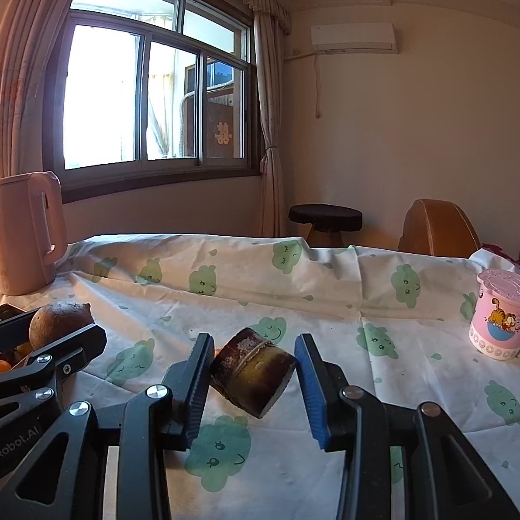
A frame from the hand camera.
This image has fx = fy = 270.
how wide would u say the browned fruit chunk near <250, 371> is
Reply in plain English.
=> Side to side, the width of the browned fruit chunk near <250, 371> is about 3.0 cm.
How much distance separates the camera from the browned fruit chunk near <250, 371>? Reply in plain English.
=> From the lens, the browned fruit chunk near <250, 371> is about 9.8 cm away.
